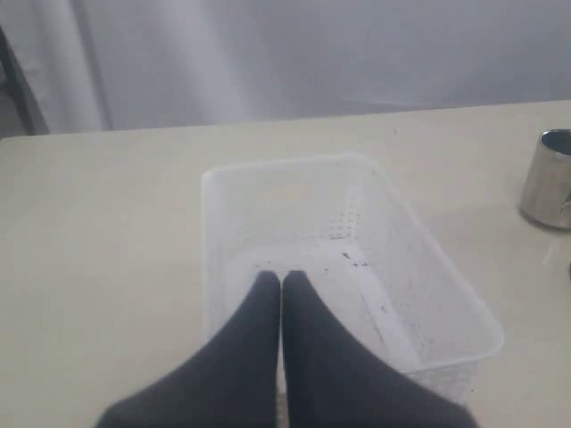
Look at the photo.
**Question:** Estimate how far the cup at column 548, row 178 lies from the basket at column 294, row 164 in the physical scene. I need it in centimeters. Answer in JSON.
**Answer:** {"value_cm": 24.0}

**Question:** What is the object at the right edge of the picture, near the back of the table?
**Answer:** It is a shiny silver metal cup, partly cut off by the edge of the picture.

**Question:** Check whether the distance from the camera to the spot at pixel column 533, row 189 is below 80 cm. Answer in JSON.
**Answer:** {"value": true}

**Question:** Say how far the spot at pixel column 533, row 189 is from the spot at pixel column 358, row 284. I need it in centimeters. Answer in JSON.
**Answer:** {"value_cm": 20.8}

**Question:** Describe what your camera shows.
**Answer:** Dark gripper fingers point toward an empty white plastic bin on a light tabletop, with a metal cup at the right and a pale grey-white backdrop behind.

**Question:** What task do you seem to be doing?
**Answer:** Possibly reaching toward an empty white bin

